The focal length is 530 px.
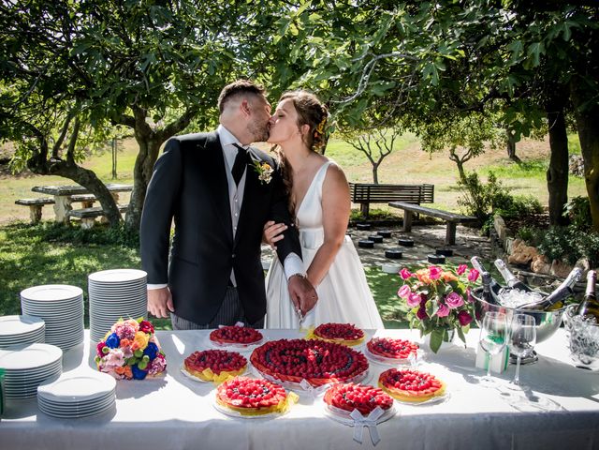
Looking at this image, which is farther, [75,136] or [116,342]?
[75,136]

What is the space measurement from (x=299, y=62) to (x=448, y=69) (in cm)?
239

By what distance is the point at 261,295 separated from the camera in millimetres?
3078

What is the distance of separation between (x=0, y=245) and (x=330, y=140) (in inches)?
1172

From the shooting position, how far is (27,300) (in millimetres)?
2295

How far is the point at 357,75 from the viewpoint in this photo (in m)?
5.21

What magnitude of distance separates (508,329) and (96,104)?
5.14 metres

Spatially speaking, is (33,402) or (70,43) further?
(70,43)

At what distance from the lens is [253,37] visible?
6.63 metres

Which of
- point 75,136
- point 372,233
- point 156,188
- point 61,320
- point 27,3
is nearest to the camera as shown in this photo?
point 61,320

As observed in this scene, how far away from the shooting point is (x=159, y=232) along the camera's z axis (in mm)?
2770

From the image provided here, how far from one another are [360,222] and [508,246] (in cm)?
589

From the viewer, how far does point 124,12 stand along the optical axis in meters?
7.37

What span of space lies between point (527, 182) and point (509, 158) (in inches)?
205

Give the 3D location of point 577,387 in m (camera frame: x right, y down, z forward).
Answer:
(1.18, 0.69, 2.22)

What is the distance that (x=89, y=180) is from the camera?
11742mm

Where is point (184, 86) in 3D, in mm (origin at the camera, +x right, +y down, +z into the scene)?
(-1313, -1580, 6023)

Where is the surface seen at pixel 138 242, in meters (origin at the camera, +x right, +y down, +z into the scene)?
(-3.43, 0.37, 11.19)

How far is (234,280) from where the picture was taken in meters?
3.00

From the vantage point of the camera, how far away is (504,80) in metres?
4.29

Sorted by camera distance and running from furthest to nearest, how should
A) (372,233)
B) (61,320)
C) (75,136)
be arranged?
(372,233) → (75,136) → (61,320)

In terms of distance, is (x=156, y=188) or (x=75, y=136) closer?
(x=156, y=188)

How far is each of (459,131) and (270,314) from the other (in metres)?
15.5
